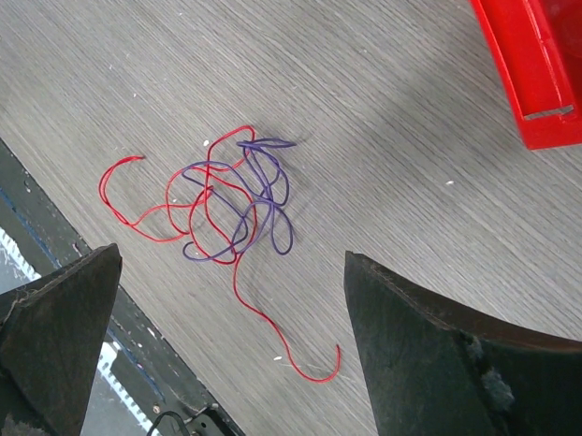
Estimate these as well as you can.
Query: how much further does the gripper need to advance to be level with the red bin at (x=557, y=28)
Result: The red bin at (x=557, y=28) is 8.2 cm ahead.
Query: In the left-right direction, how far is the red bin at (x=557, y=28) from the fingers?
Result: About 13.4 cm right, I think.
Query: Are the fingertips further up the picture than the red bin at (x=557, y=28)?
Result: No.
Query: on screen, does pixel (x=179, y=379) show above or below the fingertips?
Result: In the picture, pixel (x=179, y=379) is below the fingertips.
